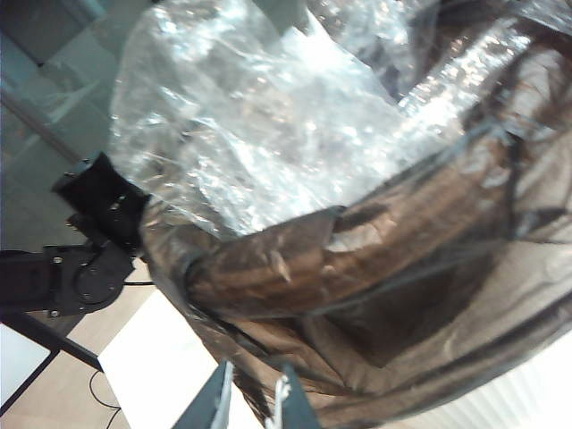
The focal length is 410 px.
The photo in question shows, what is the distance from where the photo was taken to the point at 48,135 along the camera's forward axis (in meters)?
2.24

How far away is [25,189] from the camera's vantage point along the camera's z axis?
2221 millimetres

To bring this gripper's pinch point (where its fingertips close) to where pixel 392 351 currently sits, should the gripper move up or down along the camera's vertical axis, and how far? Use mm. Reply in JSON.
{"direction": "down", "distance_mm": 27}

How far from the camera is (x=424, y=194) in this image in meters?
0.13

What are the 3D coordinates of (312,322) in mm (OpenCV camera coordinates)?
(9, 46, 173)

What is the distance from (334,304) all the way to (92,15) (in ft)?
8.78

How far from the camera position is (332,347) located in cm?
18.2

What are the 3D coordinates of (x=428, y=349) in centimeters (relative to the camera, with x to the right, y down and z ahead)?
(6.3, 6.2, 18.6)

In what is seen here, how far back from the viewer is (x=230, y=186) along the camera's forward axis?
0.20 metres

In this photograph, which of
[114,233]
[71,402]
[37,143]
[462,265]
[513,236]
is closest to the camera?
[513,236]

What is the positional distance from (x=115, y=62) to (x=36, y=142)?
2.072ft

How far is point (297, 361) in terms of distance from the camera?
0.19 m

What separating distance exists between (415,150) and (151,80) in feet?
0.38

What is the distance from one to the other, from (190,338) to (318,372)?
1.344 ft

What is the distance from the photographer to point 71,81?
7.431ft

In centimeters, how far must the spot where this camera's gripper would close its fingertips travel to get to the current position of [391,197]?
6.9

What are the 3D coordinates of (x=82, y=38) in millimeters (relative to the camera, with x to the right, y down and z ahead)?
(-1156, -967, 2263)

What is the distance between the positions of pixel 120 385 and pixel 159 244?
471 mm

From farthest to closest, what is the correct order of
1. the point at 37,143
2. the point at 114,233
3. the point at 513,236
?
the point at 37,143
the point at 114,233
the point at 513,236

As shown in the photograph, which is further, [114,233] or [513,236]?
[114,233]

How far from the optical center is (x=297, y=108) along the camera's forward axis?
0.599ft

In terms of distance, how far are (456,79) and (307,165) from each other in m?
0.07

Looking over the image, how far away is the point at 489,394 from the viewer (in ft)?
0.83

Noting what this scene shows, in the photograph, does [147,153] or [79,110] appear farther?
[79,110]

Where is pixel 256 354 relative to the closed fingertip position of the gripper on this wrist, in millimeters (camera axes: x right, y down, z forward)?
(-7, 28, 93)

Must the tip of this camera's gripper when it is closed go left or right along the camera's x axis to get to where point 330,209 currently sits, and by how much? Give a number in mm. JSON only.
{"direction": "right", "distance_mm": 23}

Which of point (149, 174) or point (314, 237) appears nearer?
point (314, 237)
